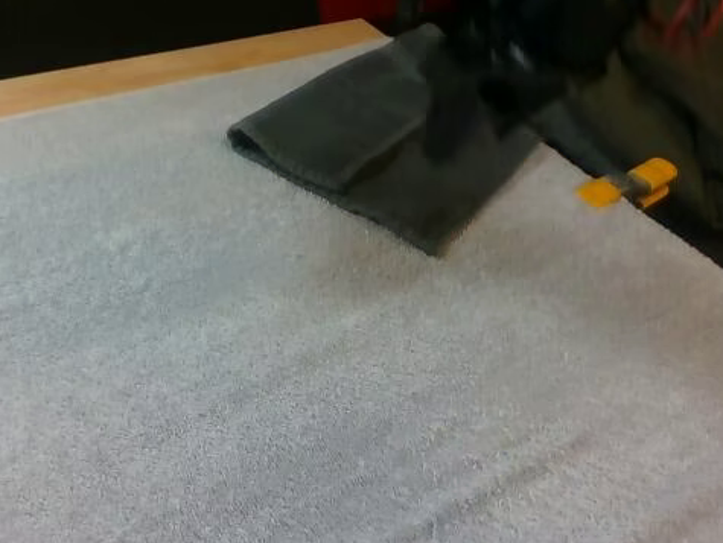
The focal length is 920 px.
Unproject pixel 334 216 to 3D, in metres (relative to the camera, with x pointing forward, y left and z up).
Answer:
(0.612, 0.018, 0.036)

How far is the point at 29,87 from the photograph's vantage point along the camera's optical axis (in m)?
0.648

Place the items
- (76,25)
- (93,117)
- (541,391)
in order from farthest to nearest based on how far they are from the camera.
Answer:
(76,25)
(93,117)
(541,391)

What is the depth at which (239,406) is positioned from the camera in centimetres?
48.2

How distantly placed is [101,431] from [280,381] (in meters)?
0.098

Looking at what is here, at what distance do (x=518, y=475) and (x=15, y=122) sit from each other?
39.4 cm

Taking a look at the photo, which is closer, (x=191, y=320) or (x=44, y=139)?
(x=191, y=320)

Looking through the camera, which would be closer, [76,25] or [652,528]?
[652,528]

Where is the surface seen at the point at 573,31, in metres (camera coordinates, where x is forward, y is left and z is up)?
(0.431, -0.096, 0.109)

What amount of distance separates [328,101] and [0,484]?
1.232 feet

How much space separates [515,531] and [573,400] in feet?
0.336

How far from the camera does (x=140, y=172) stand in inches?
23.82

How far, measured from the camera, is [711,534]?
484 millimetres

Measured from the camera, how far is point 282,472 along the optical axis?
45.7cm

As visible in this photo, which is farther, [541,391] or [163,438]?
[541,391]

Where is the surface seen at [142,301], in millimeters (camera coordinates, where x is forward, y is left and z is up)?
(522, 124, -17)

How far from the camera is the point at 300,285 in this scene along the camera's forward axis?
1.832 feet

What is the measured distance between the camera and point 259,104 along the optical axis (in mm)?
691

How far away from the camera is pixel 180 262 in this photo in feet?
1.812

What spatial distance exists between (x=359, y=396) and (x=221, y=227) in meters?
0.151

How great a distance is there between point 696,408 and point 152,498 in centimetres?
31.9

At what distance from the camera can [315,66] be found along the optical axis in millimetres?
747

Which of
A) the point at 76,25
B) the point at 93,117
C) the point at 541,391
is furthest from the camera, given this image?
the point at 76,25
